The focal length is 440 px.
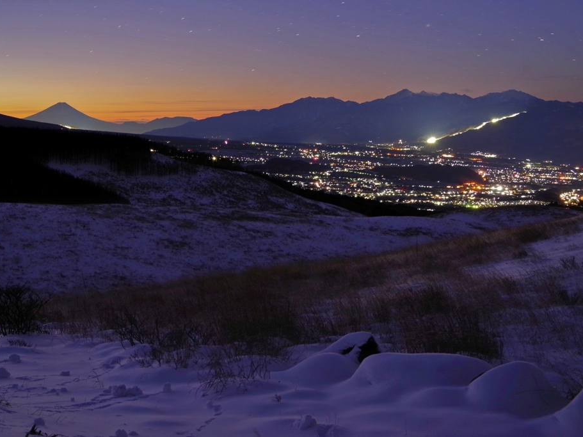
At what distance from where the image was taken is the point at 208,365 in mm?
5328

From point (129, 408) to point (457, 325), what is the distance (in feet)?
14.5

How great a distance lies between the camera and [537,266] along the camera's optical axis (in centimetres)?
1038

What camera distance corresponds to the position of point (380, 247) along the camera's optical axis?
33.3 meters

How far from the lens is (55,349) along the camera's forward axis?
708cm

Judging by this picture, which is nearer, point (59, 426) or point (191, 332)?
point (59, 426)

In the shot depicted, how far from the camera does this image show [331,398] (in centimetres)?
426

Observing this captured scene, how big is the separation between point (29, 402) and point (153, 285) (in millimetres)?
16522

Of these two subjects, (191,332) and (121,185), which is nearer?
(191,332)

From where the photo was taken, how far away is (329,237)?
1317 inches

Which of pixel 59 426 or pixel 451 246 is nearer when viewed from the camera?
pixel 59 426

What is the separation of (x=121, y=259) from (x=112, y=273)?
1.60 m

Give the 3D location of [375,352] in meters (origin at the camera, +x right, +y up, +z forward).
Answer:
(1.01, -1.60, 5.35)

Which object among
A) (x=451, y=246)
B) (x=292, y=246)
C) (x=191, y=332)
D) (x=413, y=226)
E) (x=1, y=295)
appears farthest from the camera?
(x=413, y=226)

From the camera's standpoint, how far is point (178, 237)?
28.0 metres

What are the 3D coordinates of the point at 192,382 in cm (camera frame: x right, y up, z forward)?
(-112, -185, 498)

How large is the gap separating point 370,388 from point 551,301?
451 cm

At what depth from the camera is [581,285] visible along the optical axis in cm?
782

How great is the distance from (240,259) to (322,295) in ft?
54.8

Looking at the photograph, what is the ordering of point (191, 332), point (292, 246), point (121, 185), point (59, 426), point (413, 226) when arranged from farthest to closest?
point (121, 185), point (413, 226), point (292, 246), point (191, 332), point (59, 426)

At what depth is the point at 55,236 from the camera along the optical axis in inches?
959

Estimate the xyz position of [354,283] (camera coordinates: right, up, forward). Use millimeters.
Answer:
(1788, -1849, 12770)

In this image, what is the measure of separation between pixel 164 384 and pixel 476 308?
16.4 ft
